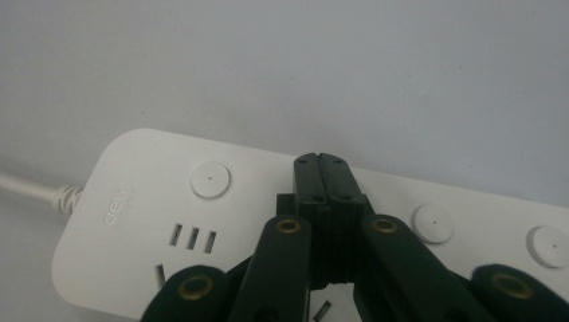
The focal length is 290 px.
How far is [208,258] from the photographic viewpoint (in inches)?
3.93

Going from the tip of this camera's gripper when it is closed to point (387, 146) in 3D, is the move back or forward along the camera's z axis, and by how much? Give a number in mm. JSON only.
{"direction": "forward", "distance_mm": 41}

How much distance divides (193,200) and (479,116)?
158 mm

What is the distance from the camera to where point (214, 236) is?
105 mm

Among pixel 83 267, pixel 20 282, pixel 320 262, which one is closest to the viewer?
pixel 320 262

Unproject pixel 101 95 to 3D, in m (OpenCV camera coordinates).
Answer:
(-0.100, -0.036, 0.159)

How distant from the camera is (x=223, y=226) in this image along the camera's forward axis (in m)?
0.10

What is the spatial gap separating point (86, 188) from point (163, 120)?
5.7cm

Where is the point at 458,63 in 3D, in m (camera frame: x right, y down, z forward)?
(0.106, -0.059, 0.175)

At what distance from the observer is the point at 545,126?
0.16 meters

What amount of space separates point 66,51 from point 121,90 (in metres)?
0.05

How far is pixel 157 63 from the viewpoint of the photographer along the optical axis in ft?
0.55

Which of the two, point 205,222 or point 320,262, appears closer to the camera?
point 320,262

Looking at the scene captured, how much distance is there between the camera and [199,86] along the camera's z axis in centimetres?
16.3

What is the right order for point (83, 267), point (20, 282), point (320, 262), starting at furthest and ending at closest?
point (20, 282), point (83, 267), point (320, 262)

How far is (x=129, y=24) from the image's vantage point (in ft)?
0.58

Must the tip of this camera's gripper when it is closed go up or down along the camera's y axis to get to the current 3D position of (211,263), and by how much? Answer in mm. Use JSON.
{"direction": "down", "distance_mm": 27}

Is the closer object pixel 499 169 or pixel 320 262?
pixel 320 262

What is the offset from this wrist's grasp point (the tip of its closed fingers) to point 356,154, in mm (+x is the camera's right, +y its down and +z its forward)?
(29, -12, 38)

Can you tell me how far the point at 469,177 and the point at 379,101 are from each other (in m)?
0.06

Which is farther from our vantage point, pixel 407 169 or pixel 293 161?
pixel 407 169

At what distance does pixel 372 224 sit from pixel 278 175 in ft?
0.16

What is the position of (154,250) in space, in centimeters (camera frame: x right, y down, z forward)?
(-4.5, 3.1, 10.1)

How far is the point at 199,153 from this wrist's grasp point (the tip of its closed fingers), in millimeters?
43

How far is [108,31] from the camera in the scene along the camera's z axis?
176mm

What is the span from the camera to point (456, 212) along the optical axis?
4.20 inches

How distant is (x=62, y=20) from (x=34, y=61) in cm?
3.2
